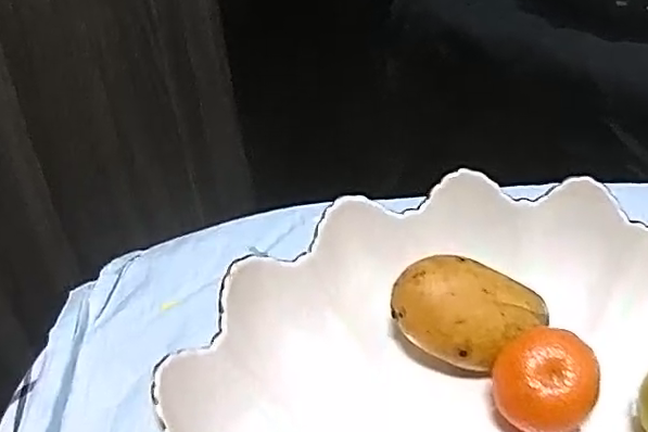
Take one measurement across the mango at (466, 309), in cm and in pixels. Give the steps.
Actual span ≈ 4.8 cm
Edge pixels: (441, 362), (488, 267)
Span in the image = sqrt((488 - 441)^2 + (362 - 267)^2) = 106 px
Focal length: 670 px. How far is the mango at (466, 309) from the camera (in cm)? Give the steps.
Distance = focal length * actual span / span in the image = 670 * 4.8 / 106 = 30.3 cm
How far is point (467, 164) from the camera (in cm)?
59.6
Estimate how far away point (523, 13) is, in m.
0.478
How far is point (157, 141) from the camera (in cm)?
61.7
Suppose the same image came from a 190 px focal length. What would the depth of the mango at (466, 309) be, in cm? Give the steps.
Distance = focal length * actual span / span in the image = 190 * 4.8 / 106 = 8.6 cm
